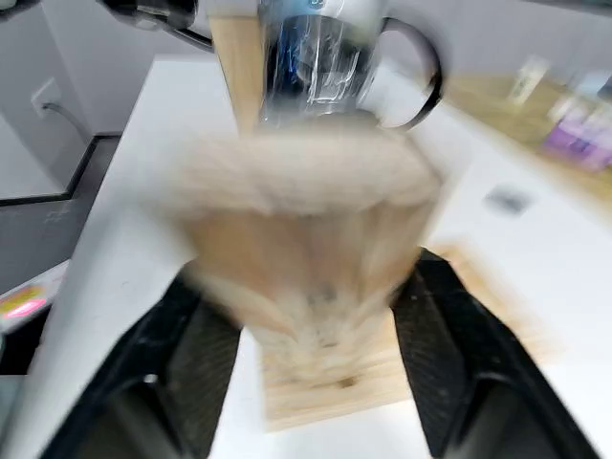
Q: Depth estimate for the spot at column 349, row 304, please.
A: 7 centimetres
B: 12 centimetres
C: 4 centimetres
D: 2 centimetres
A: A: 7 centimetres
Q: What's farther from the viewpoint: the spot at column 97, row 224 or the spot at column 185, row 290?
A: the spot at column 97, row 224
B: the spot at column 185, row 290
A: A: the spot at column 97, row 224
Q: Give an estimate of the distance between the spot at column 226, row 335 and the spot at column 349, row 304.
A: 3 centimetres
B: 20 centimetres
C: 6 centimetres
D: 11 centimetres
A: A: 3 centimetres
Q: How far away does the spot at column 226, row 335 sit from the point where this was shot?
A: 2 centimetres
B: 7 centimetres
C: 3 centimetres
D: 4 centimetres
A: B: 7 centimetres
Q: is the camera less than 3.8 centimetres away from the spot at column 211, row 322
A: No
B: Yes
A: A: No
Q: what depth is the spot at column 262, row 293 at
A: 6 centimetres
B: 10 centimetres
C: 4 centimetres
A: A: 6 centimetres
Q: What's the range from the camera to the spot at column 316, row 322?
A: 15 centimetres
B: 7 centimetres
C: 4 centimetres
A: B: 7 centimetres
